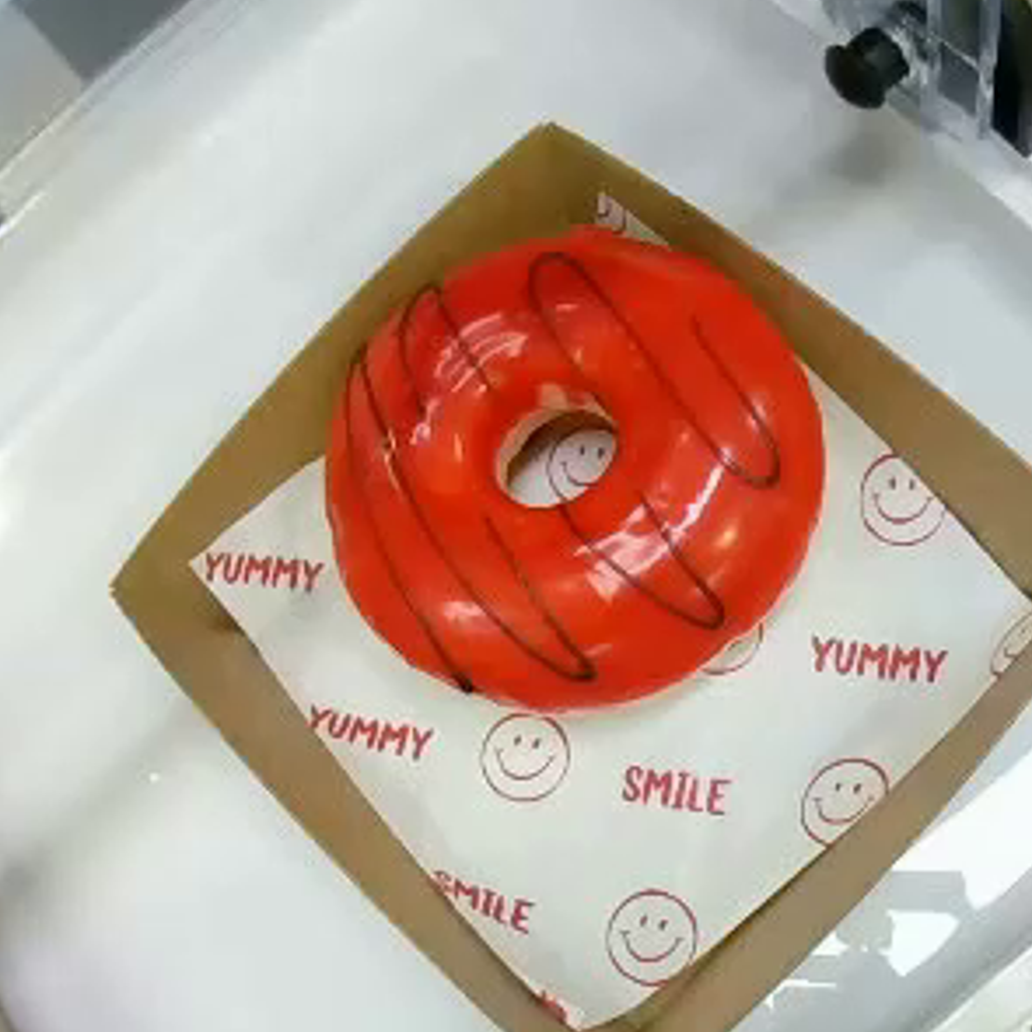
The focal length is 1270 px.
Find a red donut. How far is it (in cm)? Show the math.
Location: (596, 599)
Edge pixels: (375, 625), (766, 318)
Apparent size = √((766 - 375)² + (625 - 318)²) = 497 px
Real size ≈ 9.0 cm
Distance from the camera = focal length × real size / apparent size = 1270 × 9.0 / 497 = 23.0 cm
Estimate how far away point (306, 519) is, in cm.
24.4
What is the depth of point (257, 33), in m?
0.275
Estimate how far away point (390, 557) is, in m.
0.223
